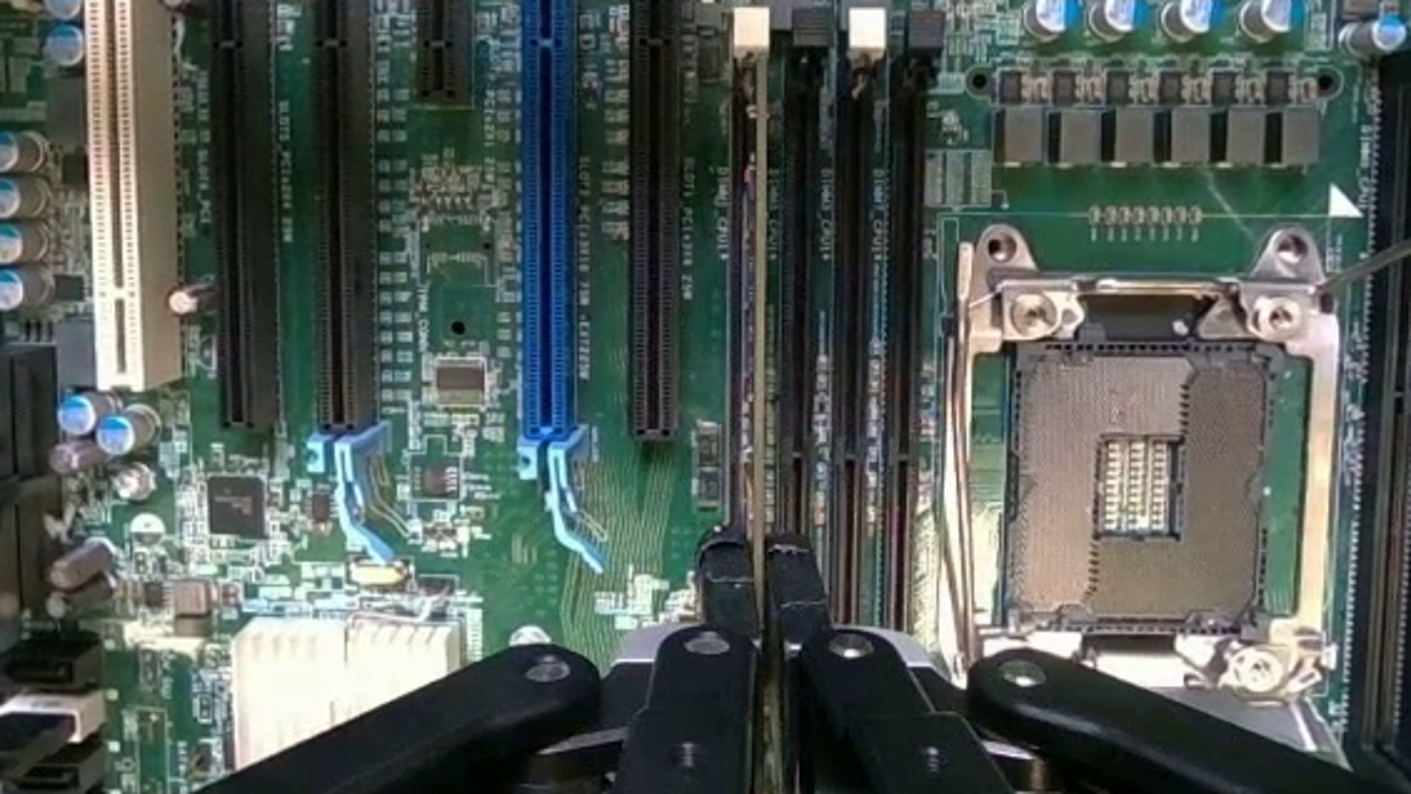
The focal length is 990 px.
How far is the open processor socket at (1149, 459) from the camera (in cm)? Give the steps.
Actual span ≈ 7.8 cm
Endpoints: (944, 453), (1334, 466)
Apparent span = √((1334 − 944)² + (466 − 453)²) = 390 px
Distance from the camera = focal length × actual span ÷ apparent span = 990 × 7.8 ÷ 390 = 19.8 cm
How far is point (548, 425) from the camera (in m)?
0.190
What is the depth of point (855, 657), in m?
0.107
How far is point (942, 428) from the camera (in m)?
0.193
